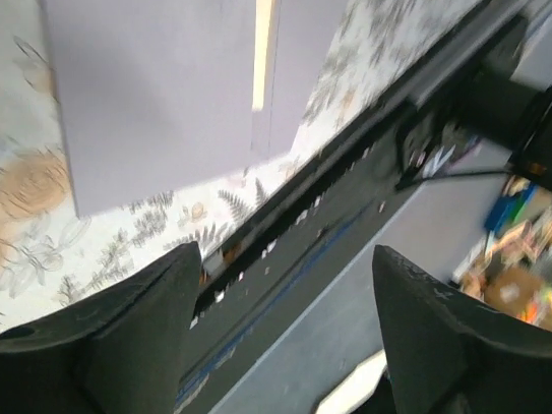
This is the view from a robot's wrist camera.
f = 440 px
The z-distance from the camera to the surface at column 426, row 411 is 3 in.
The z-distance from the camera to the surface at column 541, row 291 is 135 in.
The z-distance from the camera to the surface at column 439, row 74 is 14 in.
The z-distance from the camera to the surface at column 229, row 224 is 11 in.
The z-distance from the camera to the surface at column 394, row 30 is 11 in.
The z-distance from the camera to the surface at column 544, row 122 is 13 in.
